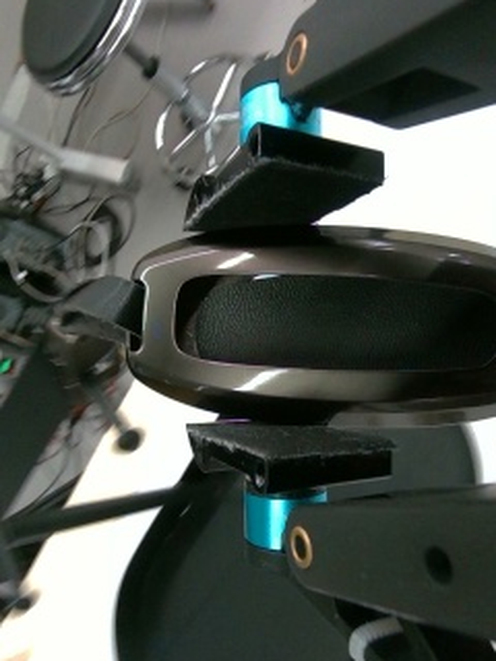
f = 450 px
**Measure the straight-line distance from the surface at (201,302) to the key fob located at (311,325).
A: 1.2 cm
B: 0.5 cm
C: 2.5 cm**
C

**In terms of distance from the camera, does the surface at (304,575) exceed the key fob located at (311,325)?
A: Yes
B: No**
B

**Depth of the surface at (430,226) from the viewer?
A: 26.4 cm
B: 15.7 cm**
A

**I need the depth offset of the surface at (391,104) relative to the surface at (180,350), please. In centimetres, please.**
-2.3 cm.

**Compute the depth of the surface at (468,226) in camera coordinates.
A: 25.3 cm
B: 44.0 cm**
A

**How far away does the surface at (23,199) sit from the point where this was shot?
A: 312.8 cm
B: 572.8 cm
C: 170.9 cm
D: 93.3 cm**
C

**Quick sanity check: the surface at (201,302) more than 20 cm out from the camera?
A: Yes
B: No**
B

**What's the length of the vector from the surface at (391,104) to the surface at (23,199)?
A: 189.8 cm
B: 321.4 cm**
A

